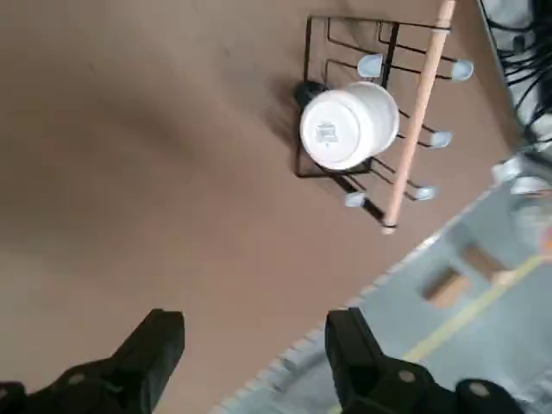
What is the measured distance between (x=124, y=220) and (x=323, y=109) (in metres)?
0.34

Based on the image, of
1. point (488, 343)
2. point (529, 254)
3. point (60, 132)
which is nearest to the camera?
point (60, 132)

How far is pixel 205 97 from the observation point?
444 millimetres

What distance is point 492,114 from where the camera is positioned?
59.9 cm

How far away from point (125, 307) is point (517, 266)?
8.816 feet

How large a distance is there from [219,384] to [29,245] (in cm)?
50.8

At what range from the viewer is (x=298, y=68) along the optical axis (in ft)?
1.51

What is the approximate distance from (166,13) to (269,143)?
21.1cm

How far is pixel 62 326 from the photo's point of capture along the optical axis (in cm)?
56.0

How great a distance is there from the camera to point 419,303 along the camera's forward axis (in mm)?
2268

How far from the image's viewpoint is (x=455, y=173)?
647 millimetres

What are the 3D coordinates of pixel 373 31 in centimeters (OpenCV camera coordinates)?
(13.3, -25.1, 46.4)

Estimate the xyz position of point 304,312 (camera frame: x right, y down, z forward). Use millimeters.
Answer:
(55, 221, 723)

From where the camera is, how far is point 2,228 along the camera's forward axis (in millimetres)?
453

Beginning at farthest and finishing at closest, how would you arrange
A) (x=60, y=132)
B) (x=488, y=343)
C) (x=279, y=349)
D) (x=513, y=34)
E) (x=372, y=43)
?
1. (x=488, y=343)
2. (x=279, y=349)
3. (x=513, y=34)
4. (x=372, y=43)
5. (x=60, y=132)

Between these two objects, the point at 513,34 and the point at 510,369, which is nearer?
the point at 513,34

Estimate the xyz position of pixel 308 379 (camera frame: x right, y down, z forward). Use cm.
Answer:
(18.5, 105.1, 207.0)

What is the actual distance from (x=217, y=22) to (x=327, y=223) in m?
0.37

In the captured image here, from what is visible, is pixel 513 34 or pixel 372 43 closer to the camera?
pixel 372 43

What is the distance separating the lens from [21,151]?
413mm

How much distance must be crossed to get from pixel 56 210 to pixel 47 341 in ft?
0.86

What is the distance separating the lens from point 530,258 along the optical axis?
2376 mm

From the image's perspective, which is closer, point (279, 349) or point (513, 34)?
point (513, 34)
